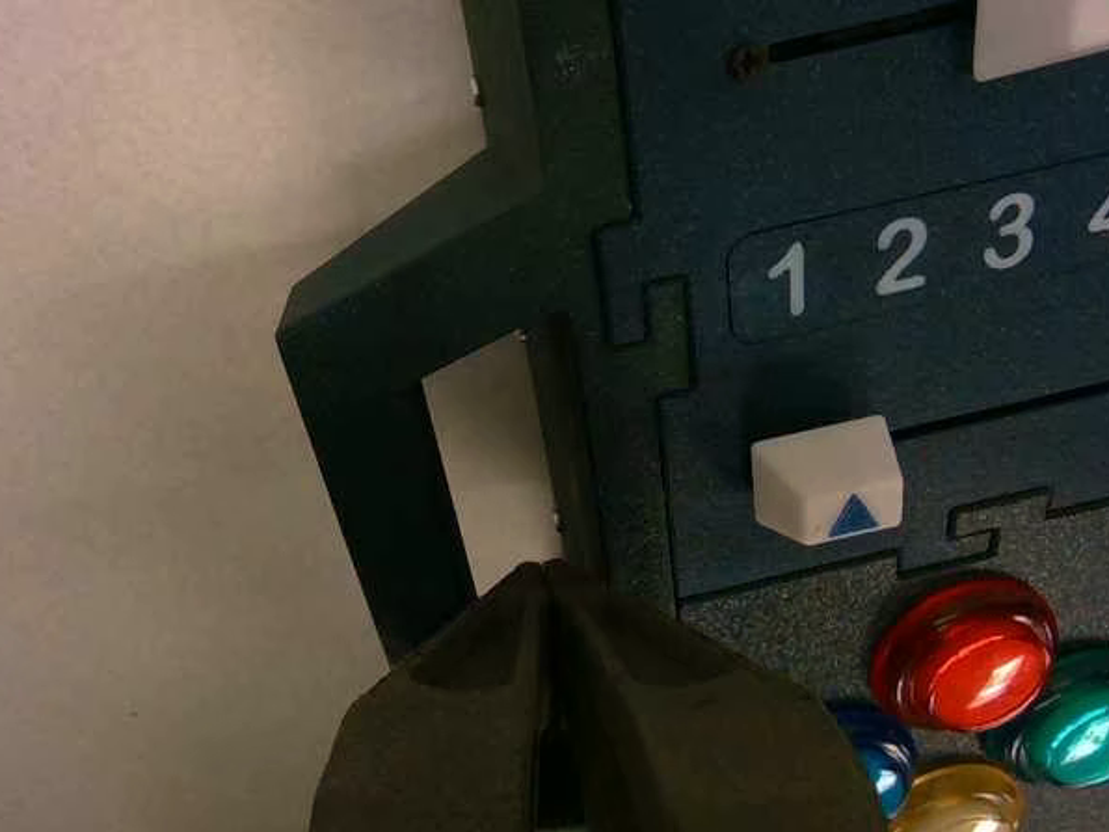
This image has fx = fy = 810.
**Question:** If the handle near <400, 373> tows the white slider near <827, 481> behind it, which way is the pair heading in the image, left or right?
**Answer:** left

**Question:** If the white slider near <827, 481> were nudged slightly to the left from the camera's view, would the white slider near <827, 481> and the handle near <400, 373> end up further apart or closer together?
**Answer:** closer together

